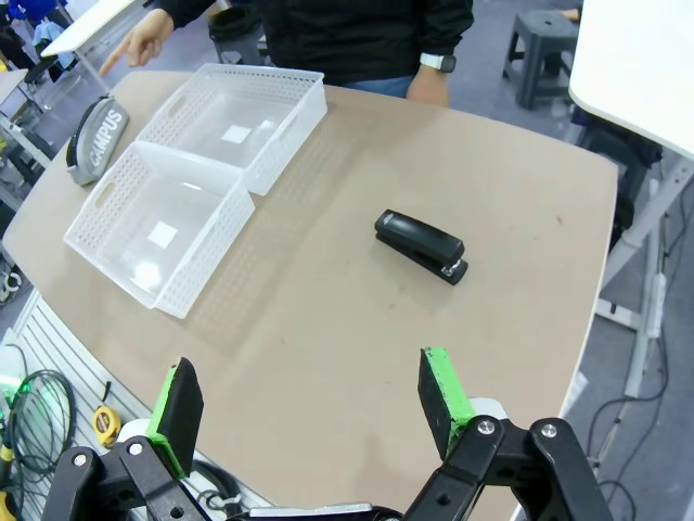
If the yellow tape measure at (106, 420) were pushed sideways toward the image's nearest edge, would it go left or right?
left
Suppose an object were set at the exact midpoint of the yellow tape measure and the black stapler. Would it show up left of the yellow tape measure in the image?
no
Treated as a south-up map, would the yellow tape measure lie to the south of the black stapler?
no
